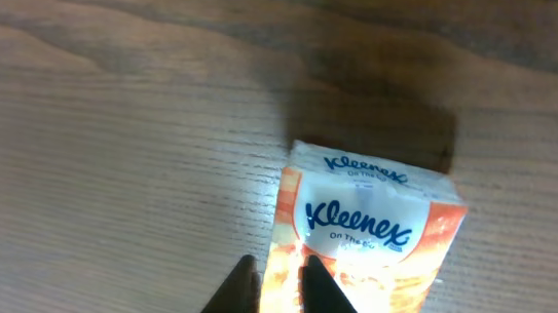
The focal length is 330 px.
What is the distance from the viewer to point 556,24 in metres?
0.089

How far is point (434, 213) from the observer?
88 mm

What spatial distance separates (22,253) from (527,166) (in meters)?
0.238

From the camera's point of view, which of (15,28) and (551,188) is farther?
(15,28)

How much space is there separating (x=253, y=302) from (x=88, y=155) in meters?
0.104

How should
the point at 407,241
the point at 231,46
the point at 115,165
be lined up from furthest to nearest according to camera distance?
the point at 115,165 > the point at 231,46 > the point at 407,241

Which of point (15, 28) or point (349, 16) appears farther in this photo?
point (15, 28)

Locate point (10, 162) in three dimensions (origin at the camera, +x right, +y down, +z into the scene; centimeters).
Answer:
(-12.9, 0.3, 15.8)

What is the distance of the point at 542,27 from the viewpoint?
90 millimetres

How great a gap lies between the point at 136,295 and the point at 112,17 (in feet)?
0.437

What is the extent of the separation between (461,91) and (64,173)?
0.540ft

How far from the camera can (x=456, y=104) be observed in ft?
0.334

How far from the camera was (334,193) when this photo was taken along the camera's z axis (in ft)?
0.293

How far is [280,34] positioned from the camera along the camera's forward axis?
10.7cm

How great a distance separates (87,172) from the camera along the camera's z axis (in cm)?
14.8

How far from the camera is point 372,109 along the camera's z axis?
108 mm

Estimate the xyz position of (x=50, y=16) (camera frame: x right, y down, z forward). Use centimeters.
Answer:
(-8.6, -5.3, 12.4)

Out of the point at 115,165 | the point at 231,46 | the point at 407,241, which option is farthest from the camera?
the point at 115,165

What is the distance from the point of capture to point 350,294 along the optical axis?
9.6cm

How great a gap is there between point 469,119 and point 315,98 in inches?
1.88

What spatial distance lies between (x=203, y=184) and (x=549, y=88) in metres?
0.119

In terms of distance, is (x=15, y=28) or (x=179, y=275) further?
(x=179, y=275)

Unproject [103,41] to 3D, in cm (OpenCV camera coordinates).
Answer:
(-6.5, -4.3, 12.2)
